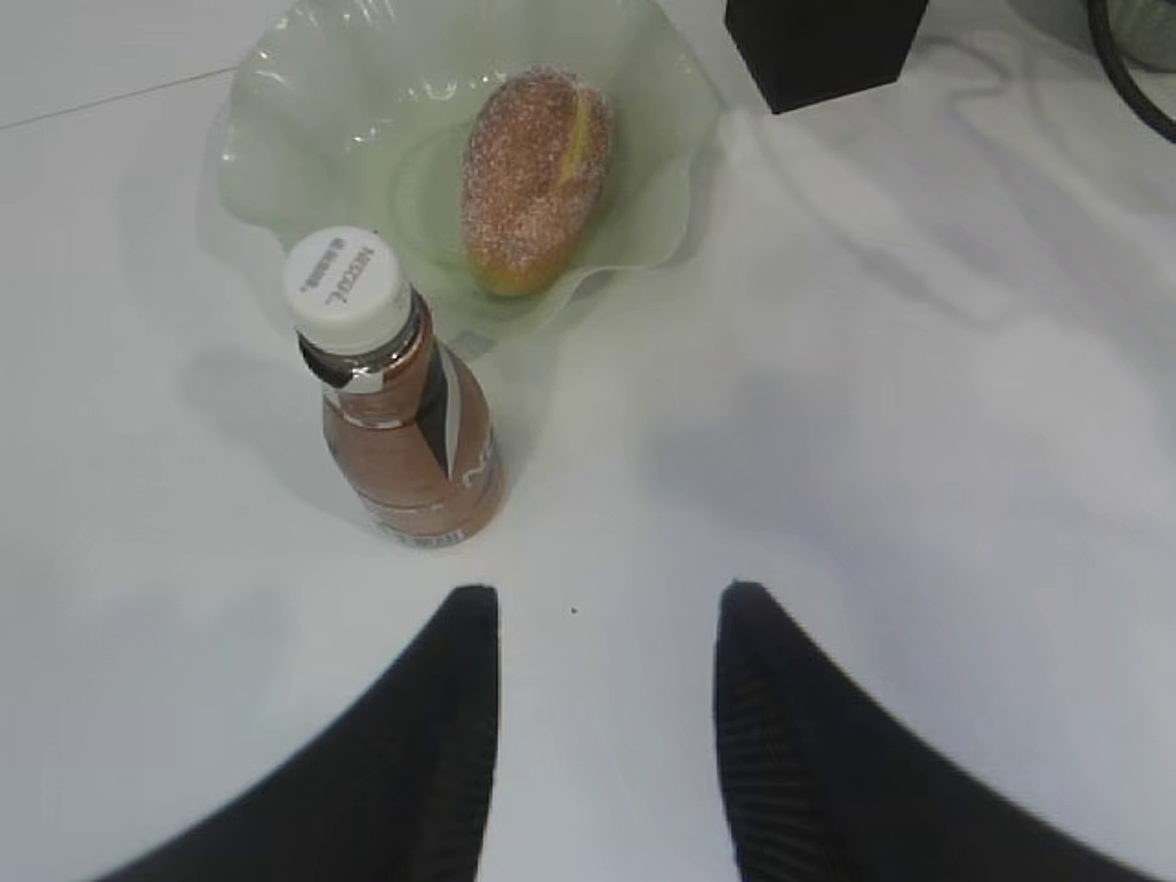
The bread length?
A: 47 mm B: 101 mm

B: 101 mm

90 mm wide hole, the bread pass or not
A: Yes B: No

A: Yes

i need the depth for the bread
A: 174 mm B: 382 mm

B: 382 mm

